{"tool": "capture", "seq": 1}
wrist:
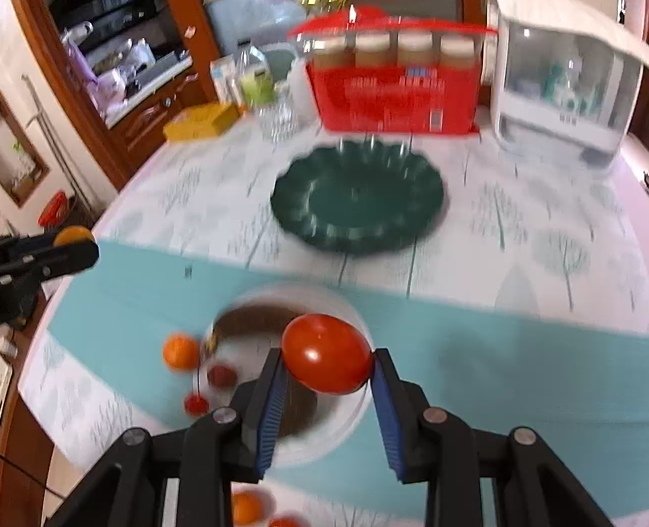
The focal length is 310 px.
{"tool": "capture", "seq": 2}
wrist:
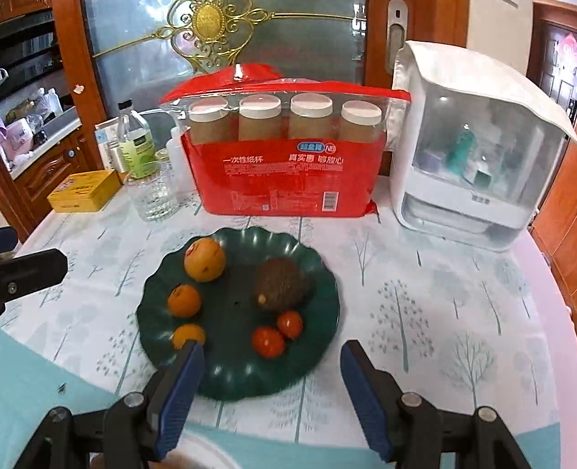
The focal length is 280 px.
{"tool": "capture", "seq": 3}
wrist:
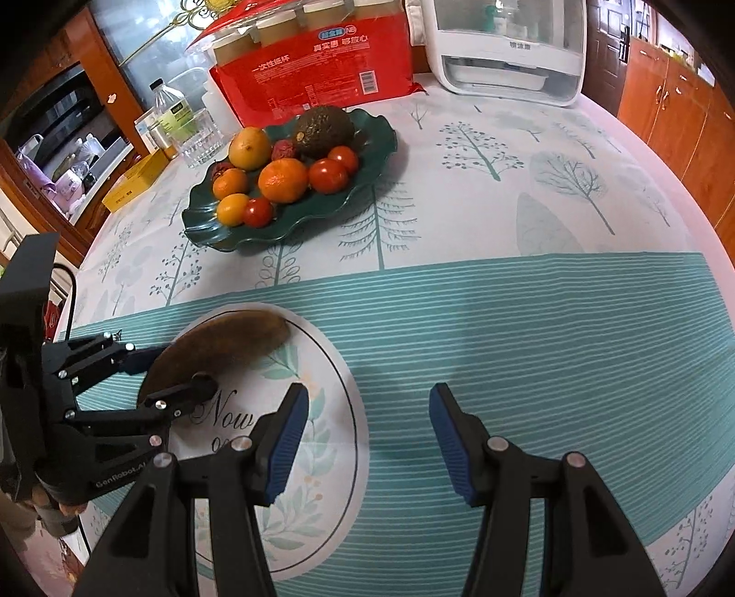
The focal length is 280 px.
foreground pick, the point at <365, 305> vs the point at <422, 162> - the point at <365, 305>
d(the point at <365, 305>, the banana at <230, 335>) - 0.102 m
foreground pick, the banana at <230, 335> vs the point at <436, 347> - the point at <436, 347>
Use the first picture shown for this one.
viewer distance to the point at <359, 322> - 0.321 m
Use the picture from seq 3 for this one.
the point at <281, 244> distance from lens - 0.222 m
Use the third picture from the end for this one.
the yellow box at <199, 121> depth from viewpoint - 0.628 m
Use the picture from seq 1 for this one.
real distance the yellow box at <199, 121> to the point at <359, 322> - 0.602 m
